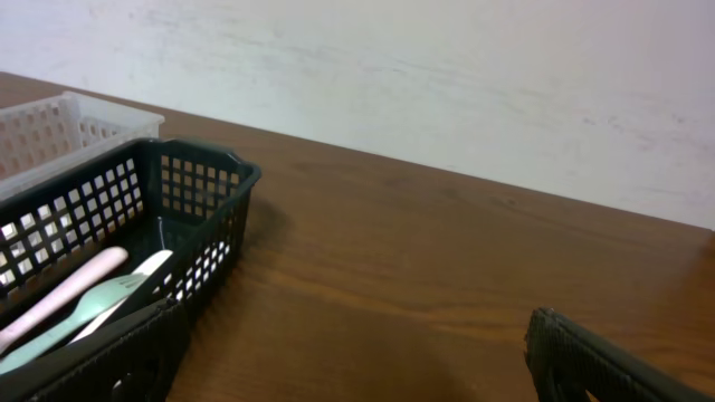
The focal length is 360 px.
Point (92, 74) and point (601, 105): distance (cm)? Just the number. -> 81.3
How much more depth does point (92, 74) have than point (601, 105) (cm)? Just the number. -> 9.7
Where along the depth axis is point (394, 200), counting from the camera (cm)? Just the number. -> 49.9
Need the closer of point (88, 292) and point (400, 39) to the camera. -> point (88, 292)
What's the distance to point (218, 259) from the camera position (cm)? Just the number. -> 30.1
How far apart are point (146, 17) and point (400, 39) in real space, point to point (cm)? Just the number. -> 38.7
